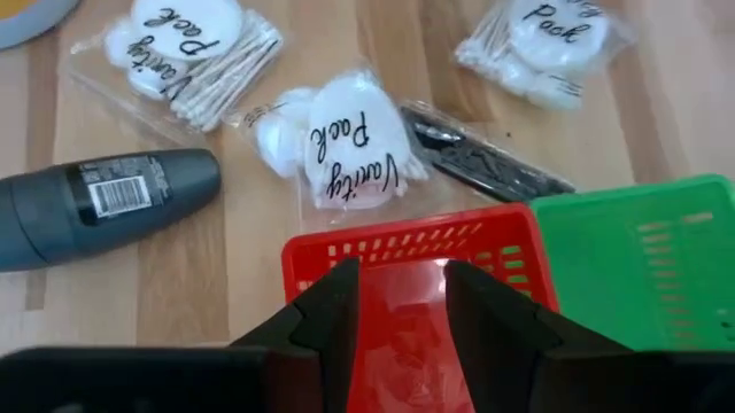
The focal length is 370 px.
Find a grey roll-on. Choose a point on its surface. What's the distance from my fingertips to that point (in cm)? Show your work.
Where the fingertips would meet: pixel (404, 271), depth ≈ 10.9 cm
Grey roll-on: pixel (83, 207), depth ≈ 16.8 cm
Ahead = object depth - fingertip depth = 16.8 - 10.9 = 5.9 cm
Right of the fingertips ≈ -14.0 cm
Down from the fingertips ≈ -1.9 cm
Distance = sqrt(ahead^2 + right^2 + down^2) = sqrt(5.9^2 + (-14.0)^2 + (-1.9)^2) = 15.3 cm
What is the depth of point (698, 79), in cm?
27.1
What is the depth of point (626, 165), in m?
0.248
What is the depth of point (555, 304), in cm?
16.0
